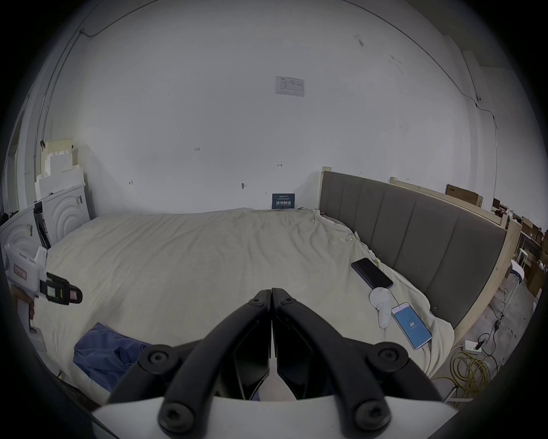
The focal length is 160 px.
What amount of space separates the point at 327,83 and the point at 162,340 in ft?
5.585

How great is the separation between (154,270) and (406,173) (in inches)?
86.48

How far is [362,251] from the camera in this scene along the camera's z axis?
599 millimetres

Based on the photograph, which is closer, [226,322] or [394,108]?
[226,322]

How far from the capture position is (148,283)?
40.1cm

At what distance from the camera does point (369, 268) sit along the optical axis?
19.94 inches

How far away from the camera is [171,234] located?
2.426ft

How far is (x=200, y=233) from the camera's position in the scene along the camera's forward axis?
772mm

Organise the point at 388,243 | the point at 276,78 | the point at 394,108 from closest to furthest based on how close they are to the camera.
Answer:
1. the point at 388,243
2. the point at 276,78
3. the point at 394,108

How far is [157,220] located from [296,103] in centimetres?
130.1

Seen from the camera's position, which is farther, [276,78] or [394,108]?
[394,108]

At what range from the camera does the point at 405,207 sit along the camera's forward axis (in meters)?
0.433

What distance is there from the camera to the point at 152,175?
1014 millimetres

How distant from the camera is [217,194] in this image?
1159 millimetres

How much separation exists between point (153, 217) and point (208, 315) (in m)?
0.986

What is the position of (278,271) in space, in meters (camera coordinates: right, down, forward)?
(0.015, 0.174, 0.527)

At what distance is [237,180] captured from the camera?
1.152 meters

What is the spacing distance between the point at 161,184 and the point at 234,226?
752mm

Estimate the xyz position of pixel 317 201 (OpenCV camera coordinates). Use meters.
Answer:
(0.354, -0.149, 1.304)

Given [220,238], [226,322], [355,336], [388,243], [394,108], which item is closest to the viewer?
[226,322]

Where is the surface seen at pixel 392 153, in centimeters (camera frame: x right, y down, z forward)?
(116.8, -65.4, 124.8)

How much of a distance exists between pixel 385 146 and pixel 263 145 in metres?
1.162
